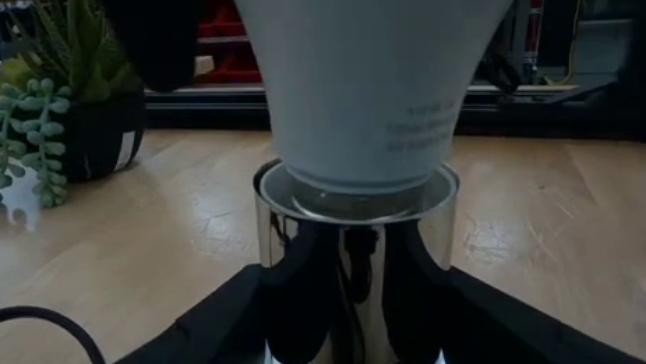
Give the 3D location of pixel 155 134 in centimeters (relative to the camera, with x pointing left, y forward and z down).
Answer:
(15.4, 41.2, -4.3)

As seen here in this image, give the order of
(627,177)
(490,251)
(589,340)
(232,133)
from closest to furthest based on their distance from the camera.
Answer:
1. (589,340)
2. (490,251)
3. (627,177)
4. (232,133)

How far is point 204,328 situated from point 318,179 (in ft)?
0.103

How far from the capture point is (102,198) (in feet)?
0.939

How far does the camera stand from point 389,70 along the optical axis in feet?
0.217

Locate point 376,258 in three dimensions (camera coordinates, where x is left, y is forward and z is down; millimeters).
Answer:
(-9, 80, 14)

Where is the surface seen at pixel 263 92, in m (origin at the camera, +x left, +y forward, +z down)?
(0.060, 0.449, -0.088)

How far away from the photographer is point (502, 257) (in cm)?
19.9

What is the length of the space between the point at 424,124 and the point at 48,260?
8.53 inches

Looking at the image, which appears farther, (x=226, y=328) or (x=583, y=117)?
(x=583, y=117)

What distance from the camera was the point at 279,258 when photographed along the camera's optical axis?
0.085m

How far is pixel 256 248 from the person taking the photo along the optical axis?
218 millimetres

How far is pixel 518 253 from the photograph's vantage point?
0.662ft

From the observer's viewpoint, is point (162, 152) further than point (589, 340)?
Yes

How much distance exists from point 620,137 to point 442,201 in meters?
0.311

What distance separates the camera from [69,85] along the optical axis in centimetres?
28.0

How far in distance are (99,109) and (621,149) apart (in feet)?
1.141

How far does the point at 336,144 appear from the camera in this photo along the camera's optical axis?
0.074m

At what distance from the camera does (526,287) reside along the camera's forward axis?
0.582 ft

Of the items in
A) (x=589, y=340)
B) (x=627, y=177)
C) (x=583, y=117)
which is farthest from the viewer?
(x=583, y=117)

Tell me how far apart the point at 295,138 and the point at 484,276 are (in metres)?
0.138

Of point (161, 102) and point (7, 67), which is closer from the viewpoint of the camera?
point (7, 67)

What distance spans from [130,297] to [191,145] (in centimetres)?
20.8
